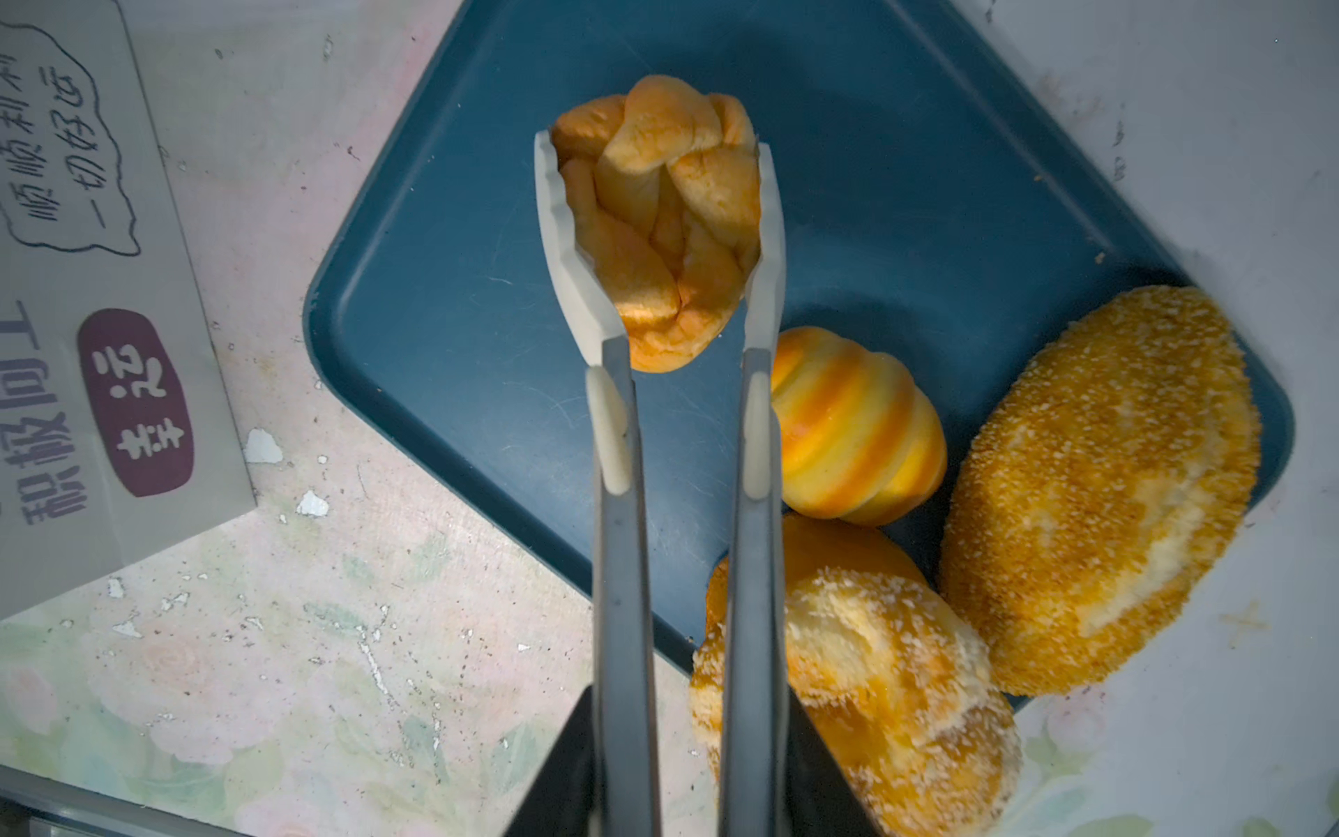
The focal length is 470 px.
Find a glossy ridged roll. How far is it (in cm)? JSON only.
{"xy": [855, 427], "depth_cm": 17.0}
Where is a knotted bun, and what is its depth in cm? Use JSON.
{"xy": [667, 145], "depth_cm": 13.2}
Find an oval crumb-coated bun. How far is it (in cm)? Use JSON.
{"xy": [1100, 485], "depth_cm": 16.5}
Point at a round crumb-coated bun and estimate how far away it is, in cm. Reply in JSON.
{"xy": [855, 689], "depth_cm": 15.8}
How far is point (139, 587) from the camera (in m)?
0.26
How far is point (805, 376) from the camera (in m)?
0.17
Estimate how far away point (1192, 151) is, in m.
0.19
